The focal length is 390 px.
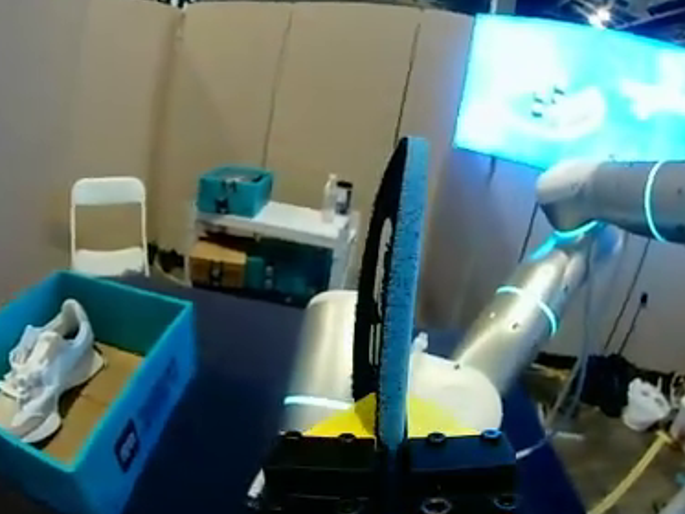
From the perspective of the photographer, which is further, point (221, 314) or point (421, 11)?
point (421, 11)

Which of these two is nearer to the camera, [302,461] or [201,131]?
[302,461]

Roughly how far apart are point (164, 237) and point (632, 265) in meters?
3.018

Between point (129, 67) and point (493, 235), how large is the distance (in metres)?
2.360

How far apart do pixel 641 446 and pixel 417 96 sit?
2297 mm

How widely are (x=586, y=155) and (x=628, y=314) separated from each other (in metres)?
1.355

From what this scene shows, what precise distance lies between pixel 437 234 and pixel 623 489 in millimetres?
1669

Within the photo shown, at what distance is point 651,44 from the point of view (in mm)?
915

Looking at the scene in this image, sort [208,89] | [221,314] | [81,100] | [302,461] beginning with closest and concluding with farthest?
[302,461] → [221,314] → [81,100] → [208,89]

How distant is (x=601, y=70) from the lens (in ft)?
3.583

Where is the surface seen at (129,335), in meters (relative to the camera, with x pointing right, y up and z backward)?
(-0.394, -0.142, -0.628)

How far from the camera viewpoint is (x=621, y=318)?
1.950 meters

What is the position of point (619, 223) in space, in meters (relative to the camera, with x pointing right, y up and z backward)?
(0.352, 0.042, -0.405)

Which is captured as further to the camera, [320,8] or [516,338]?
[320,8]

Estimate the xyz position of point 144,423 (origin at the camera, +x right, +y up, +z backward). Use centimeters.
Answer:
(-26.7, -21.6, -43.0)

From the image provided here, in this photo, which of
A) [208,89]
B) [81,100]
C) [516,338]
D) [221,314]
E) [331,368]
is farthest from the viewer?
[208,89]

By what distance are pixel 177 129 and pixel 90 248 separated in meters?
0.914

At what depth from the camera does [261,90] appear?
204.5 cm

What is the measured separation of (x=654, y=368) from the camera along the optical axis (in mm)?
1971

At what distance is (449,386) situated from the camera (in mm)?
334

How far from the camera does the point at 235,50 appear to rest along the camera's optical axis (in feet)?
6.594

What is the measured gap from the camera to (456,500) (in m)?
0.069

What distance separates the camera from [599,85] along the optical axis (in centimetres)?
111.5
